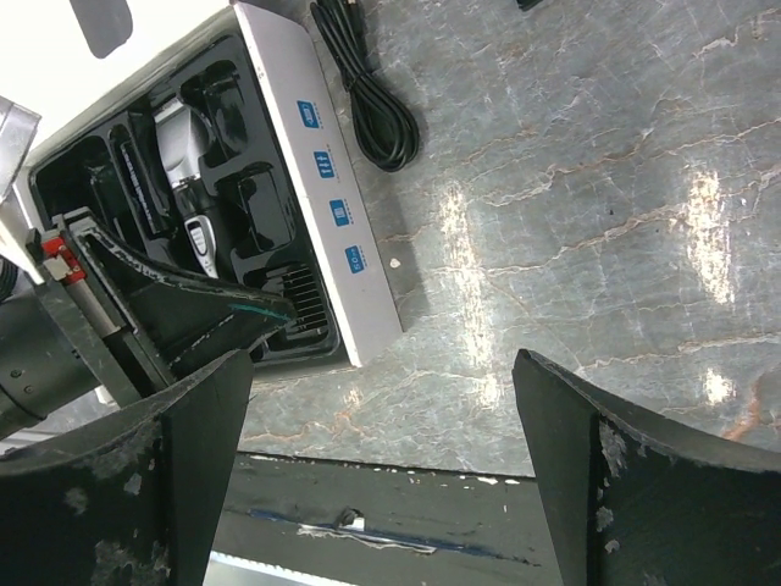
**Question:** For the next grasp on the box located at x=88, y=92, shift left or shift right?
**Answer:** left

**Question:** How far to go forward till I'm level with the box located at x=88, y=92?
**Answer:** 22.5 cm in the pointing direction.

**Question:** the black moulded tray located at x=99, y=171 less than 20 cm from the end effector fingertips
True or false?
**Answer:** False

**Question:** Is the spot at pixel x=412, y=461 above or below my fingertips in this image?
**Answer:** The spot at pixel x=412, y=461 appears below the fingertips in the image.

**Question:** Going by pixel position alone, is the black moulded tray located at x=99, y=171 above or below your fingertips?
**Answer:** In the picture, the black moulded tray located at x=99, y=171 is above the fingertips.

